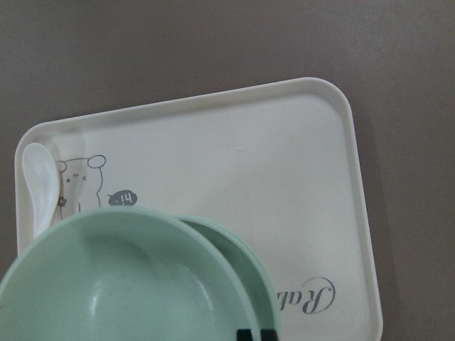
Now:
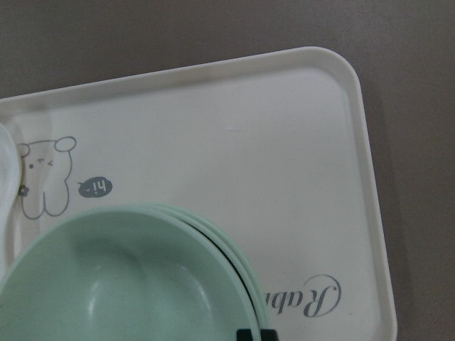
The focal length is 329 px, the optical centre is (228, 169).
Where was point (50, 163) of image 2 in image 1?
[84, 178]
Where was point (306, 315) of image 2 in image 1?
[305, 311]
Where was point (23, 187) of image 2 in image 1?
[61, 198]
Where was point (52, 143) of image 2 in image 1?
[85, 161]
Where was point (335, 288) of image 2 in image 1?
[330, 289]
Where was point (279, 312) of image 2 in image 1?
[281, 309]
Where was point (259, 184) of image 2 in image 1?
[263, 197]
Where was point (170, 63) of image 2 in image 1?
[186, 91]
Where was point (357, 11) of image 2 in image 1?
[351, 43]
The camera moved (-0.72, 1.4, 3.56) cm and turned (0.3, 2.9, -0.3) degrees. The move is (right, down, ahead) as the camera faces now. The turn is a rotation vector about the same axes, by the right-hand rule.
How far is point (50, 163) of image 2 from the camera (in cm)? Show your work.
Match in image 1: (84, 178)
Lens distortion: small
Corrected for the turn = (84, 178) rotated by (-0.3, -2.9, 0.3) degrees = (64, 179)
Shift in y = 179 - 163 = 16 px
Pixels from centre = 179 - 169 = 10 px
Depth = (focal length × move down - pixels from centre × move ahead) / shift = (329 × 1.4 - 10 × 3.56) / 16 = (460.6 - 35.6) / 16 = 425 / 16 = 26.6 cm
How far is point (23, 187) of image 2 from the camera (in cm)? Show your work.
Match in image 1: (61, 198)
Lens distortion: small
Corrected for the turn = (61, 198) rotated by (-0.3, -2.9, 0.3) degrees = (39, 200)
Shift in x = 39 - 23 = 16 px
Pixels from centre = 39 - 228 = -189 px
Depth = (focal length × move right - pixels from centre × move ahead) / shift = (329 × (-0.72) - (-189) × 3.56) / 16 = (-236.88 - (-672.84)) / 16 = 435.96 / 16 = 27.2 cm
